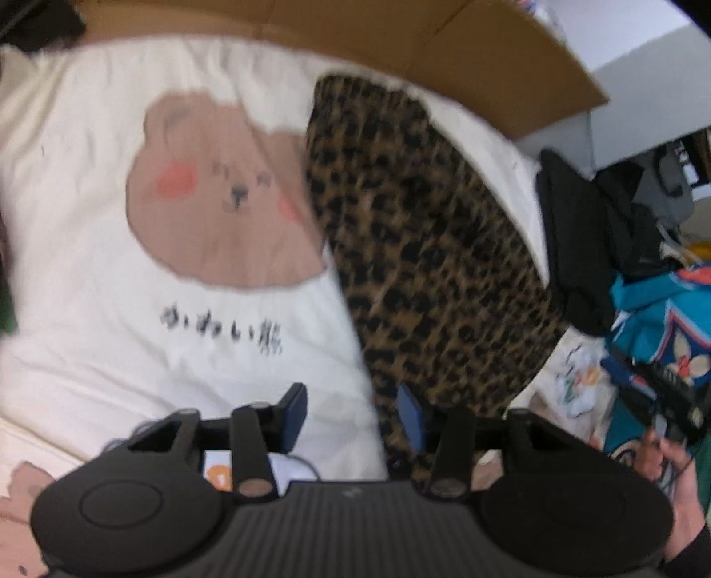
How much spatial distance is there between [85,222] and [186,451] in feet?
0.750

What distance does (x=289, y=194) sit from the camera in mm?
264

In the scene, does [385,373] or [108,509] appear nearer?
[108,509]

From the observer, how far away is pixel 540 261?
0.398 m

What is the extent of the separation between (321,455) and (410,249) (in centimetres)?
19.3

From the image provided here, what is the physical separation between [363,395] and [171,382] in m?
0.155

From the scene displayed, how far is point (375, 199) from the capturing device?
0.277 metres

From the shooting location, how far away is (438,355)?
0.292 m

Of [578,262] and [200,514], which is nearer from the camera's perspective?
[200,514]

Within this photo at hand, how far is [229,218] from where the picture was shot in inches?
9.45

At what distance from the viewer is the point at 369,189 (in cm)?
27.5

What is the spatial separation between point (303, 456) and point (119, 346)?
165mm

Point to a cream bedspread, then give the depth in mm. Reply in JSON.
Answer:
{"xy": [89, 276], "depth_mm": 187}

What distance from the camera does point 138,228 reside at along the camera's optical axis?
208 mm

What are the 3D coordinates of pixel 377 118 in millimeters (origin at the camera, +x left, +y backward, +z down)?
(-20, -258, -163)

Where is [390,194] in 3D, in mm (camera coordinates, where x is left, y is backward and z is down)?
(-31, -281, -96)

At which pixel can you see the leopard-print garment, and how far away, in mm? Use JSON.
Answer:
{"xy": [427, 249], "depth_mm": 295}

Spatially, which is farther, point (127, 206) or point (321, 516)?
point (127, 206)

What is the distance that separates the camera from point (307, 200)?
27.0 cm
